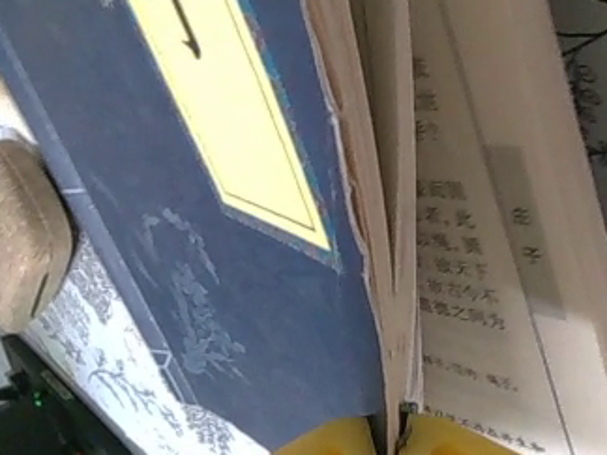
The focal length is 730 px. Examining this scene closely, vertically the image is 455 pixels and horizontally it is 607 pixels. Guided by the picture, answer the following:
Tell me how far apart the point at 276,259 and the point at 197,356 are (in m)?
0.070

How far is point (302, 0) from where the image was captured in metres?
0.072

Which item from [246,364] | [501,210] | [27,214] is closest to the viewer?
[501,210]

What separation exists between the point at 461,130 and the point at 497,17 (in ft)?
0.063

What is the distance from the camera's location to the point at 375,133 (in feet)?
0.290

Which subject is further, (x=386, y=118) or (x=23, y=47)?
(x=23, y=47)

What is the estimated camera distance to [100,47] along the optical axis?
0.393 ft

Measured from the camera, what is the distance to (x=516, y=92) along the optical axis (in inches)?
3.70

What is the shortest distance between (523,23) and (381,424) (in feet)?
0.172

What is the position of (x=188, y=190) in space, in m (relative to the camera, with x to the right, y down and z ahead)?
(-0.018, -0.006, 0.122)

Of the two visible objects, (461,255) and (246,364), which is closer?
(461,255)

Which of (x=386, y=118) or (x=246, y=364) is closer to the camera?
(x=386, y=118)

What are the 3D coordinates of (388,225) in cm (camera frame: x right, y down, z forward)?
(1.0, 0.0, 8.8)

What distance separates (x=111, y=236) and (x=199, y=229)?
0.183 ft

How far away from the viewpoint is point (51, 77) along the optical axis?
148 mm

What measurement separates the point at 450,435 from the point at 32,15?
0.107 m

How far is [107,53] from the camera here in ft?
0.390

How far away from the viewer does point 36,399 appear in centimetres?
52.3

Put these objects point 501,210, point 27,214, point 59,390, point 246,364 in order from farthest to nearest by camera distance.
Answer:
point 59,390 → point 27,214 → point 246,364 → point 501,210

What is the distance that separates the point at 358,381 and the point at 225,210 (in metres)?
0.032

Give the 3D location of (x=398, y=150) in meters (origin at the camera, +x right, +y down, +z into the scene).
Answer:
(0.011, -0.009, 0.086)

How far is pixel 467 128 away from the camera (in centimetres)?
10.3

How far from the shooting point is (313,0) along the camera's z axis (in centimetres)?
7.3
